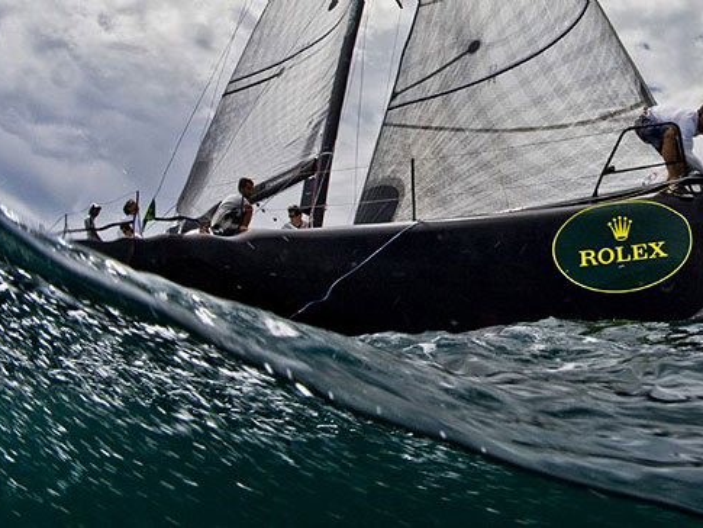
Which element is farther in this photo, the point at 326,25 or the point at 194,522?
the point at 326,25

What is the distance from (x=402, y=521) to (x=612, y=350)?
2108mm

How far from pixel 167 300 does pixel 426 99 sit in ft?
24.7

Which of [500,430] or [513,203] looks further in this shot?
[513,203]

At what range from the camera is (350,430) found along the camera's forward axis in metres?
2.46

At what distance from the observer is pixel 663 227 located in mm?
5218

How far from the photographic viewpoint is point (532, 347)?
14.1ft

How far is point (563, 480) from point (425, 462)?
468 mm

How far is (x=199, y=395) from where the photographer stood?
251 cm

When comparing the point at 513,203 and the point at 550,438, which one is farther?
the point at 513,203

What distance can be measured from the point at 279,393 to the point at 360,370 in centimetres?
30

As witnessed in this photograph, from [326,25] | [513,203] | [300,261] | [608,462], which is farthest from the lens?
[326,25]

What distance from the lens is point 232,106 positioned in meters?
12.2

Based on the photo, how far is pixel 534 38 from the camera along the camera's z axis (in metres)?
8.82

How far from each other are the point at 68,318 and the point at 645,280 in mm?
4262

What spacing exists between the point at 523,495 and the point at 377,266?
3076mm

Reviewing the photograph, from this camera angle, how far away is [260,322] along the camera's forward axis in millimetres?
2413

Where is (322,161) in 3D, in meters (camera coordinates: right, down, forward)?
(-0.42, -1.49, 10.08)

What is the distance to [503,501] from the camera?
2.61 m

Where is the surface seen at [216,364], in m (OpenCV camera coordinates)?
(-0.46, 0.34, 2.36)

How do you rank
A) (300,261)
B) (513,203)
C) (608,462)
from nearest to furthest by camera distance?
(608,462)
(300,261)
(513,203)

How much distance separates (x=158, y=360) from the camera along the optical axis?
243 cm

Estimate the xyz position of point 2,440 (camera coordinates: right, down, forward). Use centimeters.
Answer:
(-153, 77, 303)
